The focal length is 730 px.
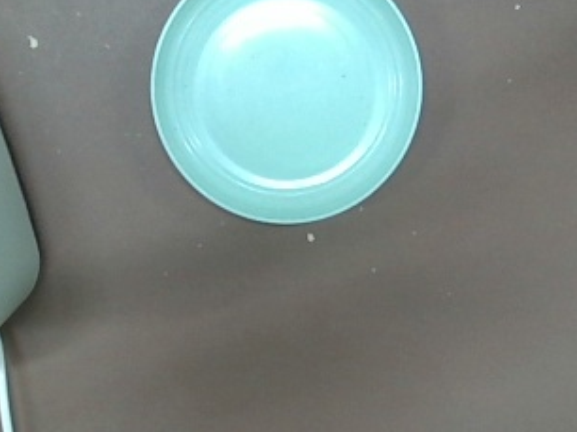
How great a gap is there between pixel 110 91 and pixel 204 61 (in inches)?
2.94

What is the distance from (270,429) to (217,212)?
18.6 cm

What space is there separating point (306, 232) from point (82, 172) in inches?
6.99

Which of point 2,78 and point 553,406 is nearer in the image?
point 2,78

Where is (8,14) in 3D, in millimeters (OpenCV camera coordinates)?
(-203, -147, 529)

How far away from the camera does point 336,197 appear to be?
556 mm

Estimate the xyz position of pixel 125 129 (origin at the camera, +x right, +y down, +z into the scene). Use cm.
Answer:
(-12.2, -6.6, 55.1)

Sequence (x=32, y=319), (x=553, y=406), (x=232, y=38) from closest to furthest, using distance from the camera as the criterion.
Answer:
1. (x=232, y=38)
2. (x=32, y=319)
3. (x=553, y=406)

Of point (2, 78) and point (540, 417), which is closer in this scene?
point (2, 78)

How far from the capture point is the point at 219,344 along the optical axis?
1.938 feet

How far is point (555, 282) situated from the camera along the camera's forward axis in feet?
1.965

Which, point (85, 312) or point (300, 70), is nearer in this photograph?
point (300, 70)

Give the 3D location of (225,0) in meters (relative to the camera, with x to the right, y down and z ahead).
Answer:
(-0.046, -0.156, 0.523)

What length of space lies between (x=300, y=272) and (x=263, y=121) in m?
0.124

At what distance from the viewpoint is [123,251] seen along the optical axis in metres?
0.570

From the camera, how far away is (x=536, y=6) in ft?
1.811

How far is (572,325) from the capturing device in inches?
23.91

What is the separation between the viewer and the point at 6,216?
0.502m

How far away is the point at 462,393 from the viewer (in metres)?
0.613

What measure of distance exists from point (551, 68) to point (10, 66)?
41.2 cm

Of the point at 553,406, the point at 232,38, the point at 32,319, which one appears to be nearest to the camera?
the point at 232,38

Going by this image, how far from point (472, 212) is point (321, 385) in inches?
7.36

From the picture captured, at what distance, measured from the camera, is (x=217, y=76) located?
1.771ft
